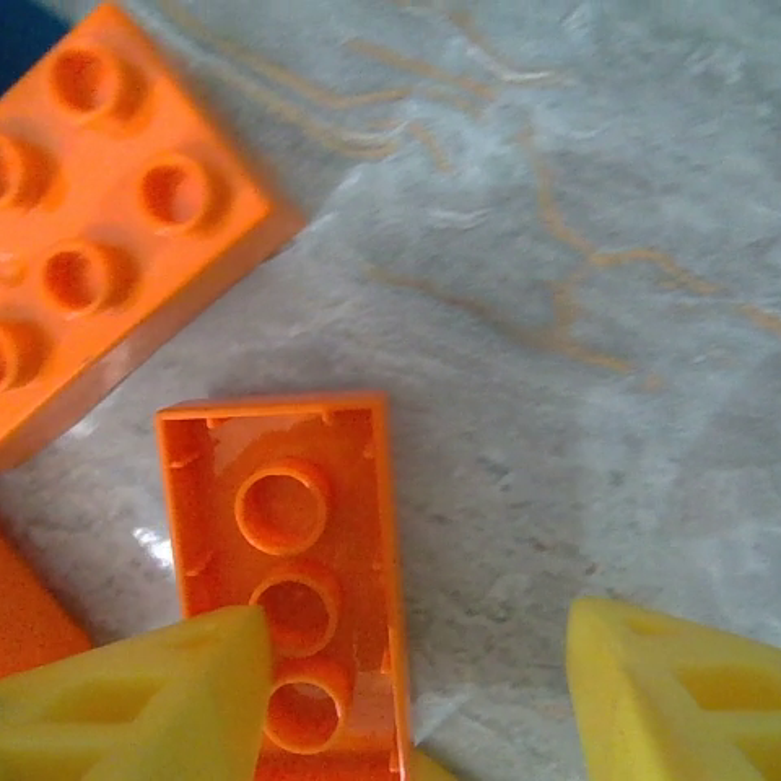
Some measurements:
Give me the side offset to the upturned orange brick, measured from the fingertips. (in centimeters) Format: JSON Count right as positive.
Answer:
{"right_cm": -2.0}
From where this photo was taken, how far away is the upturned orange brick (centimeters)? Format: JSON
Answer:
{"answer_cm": 9.9}
